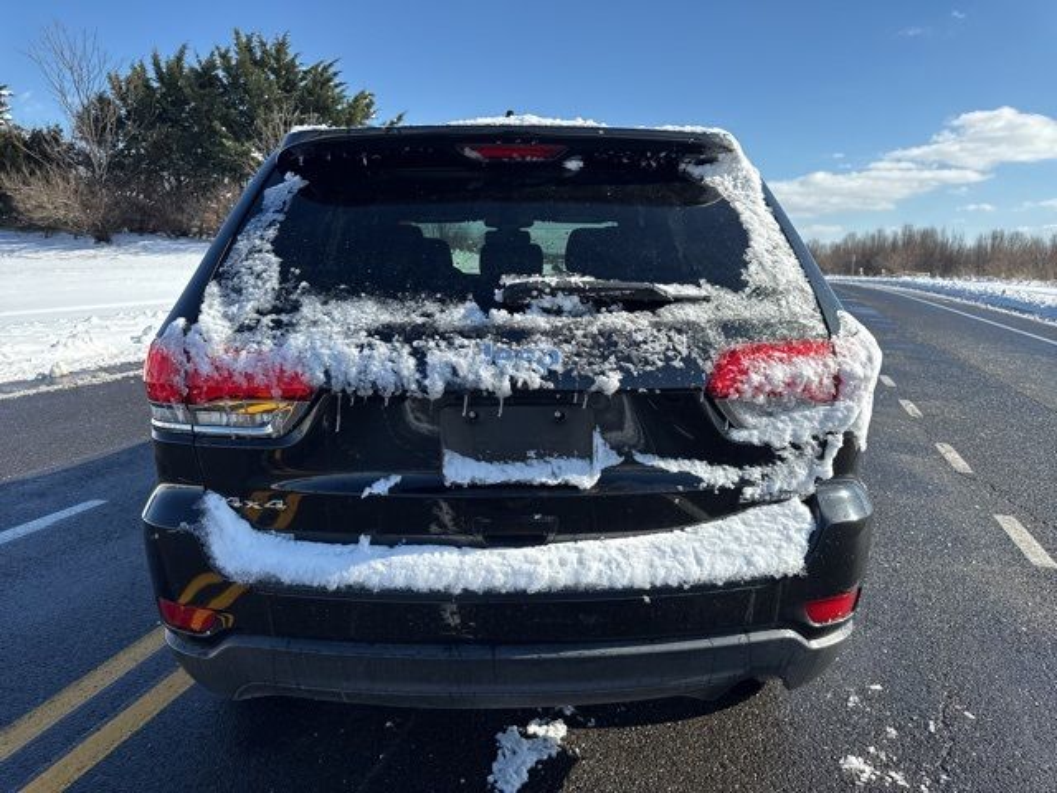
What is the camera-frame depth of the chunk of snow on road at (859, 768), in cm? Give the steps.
Opposite edges: (843, 756), (874, 782)
True span across the line of sight ≈ 12.1 cm
Span in pixels = √((874 - 843)² + (782 - 756)²) = 40 px
Focal length ≈ 760 px
Distance = focal length · true span / span in pixels = 760 · 12.1 / 40 = 229.9 cm
